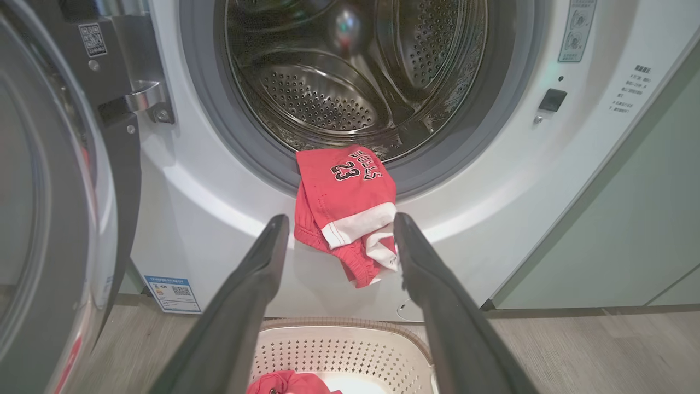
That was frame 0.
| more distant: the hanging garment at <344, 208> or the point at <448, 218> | The point at <448, 218> |
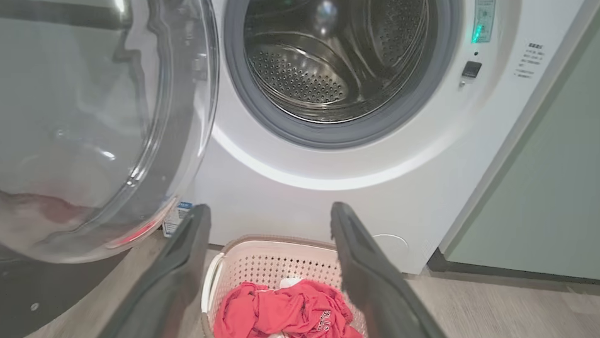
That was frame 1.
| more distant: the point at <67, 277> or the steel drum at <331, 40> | The steel drum at <331, 40> |
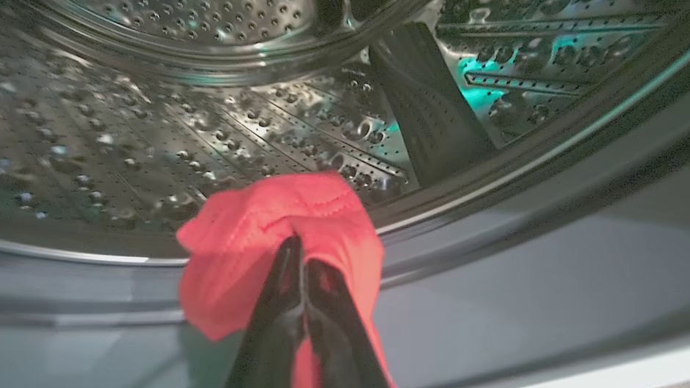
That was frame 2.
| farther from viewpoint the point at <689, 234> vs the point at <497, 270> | The point at <497, 270> |
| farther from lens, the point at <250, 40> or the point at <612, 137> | The point at <250, 40> |
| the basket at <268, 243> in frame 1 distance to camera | 0.601 meters |
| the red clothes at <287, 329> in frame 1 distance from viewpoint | 0.524 meters |
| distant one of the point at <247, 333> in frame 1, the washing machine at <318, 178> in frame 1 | The washing machine at <318, 178> in frame 1 |
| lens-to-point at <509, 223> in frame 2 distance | 0.165 meters |
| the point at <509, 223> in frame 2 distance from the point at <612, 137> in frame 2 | 0.051 meters |
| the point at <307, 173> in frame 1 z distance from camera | 0.603 meters |
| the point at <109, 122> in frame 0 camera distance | 0.207 meters |
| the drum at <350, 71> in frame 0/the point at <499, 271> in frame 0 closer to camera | The point at <499, 271> in frame 0 |
